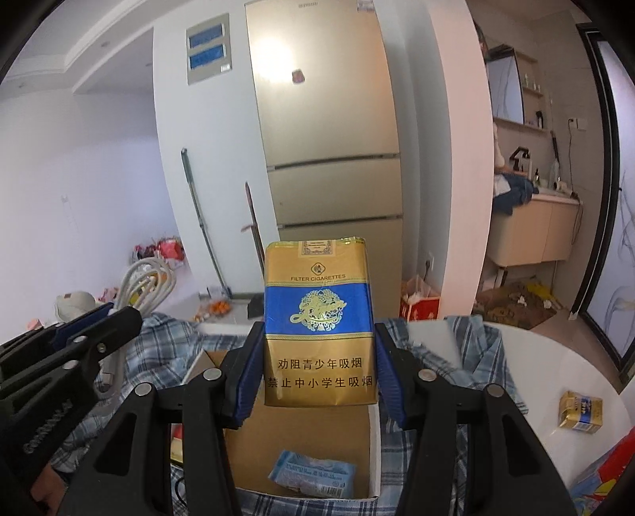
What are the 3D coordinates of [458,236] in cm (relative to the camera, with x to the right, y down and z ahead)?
(67.3, -13.6, 101.1)

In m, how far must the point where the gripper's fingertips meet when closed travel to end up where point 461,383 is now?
0.204

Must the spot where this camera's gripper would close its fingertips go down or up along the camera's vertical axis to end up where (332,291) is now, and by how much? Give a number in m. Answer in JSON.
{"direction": "up", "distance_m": 0.024}

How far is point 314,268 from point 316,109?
86.1 cm

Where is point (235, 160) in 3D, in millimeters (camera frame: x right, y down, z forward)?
(-496, -645, 1351)

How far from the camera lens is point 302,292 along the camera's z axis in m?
0.116

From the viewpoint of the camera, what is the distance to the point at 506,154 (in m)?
1.095

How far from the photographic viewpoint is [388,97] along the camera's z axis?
0.718 meters

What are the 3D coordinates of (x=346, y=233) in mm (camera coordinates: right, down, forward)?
(121, -126, 978)

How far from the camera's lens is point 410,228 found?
1.478 m

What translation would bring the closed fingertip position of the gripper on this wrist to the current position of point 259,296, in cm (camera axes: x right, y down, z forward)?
(-42.8, 19.9, 165.6)

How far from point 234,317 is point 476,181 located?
1684 mm

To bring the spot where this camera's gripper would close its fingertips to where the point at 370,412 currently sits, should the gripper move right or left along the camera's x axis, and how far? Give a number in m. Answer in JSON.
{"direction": "right", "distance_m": 0.060}

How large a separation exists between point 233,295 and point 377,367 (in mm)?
1877

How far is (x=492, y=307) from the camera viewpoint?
1.337m

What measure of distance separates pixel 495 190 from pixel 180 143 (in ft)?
6.149

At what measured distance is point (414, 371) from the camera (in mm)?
76

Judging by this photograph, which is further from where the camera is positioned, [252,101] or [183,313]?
[183,313]

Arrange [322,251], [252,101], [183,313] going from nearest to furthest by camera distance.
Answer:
[322,251] → [252,101] → [183,313]

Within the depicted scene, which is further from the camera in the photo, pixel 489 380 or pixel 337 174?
pixel 337 174

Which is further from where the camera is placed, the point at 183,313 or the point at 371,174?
the point at 183,313

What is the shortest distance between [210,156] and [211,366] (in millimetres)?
1424

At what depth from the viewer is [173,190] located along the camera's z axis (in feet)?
4.805

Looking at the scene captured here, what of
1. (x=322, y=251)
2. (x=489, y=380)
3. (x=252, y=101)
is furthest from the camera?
(x=252, y=101)

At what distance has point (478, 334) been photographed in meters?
0.300

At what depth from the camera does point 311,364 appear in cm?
10.1

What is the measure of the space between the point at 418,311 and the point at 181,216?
1.665m
